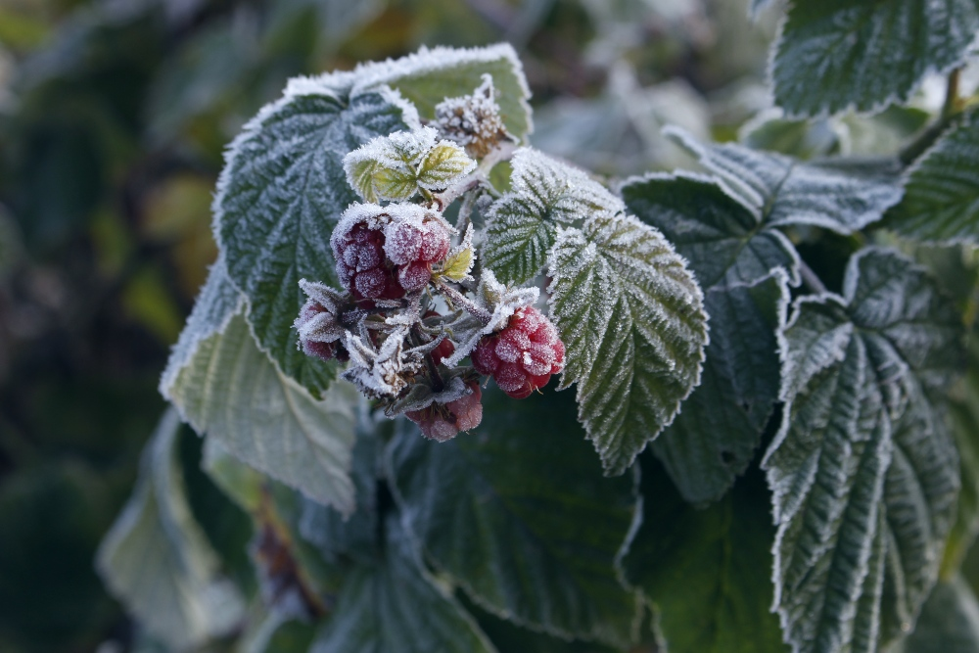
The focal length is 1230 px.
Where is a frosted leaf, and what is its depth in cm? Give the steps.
Position in the image: (296, 204)
Edge pixels: (263, 350), (328, 77)
Apparent size = √((328 − 263)² + (350 − 77)²) = 281 px
True size ≈ 4.9 cm
Distance from the camera = focal length × true size ÷ apparent size = 1230 × 4.9 ÷ 281 = 21.4 cm
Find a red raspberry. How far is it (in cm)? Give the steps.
Position in the image: (521, 353)
Edge pixels: (487, 375), (556, 329)
Apparent size = √((556 − 487)² + (375 − 329)²) = 83 px
True size ≈ 1.3 cm
Distance from the camera = focal length × true size ÷ apparent size = 1230 × 1.3 ÷ 83 = 19.3 cm
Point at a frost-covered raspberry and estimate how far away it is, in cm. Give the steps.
Position in the image: (388, 249)
Edge pixels: (337, 262), (450, 233)
Apparent size = √((450 − 337)² + (262 − 233)²) = 117 px
True size ≈ 1.8 cm
Distance from the camera = focal length × true size ÷ apparent size = 1230 × 1.8 ÷ 117 = 18.9 cm
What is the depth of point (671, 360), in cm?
20.3
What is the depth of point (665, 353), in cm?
20.4
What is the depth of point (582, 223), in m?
0.204
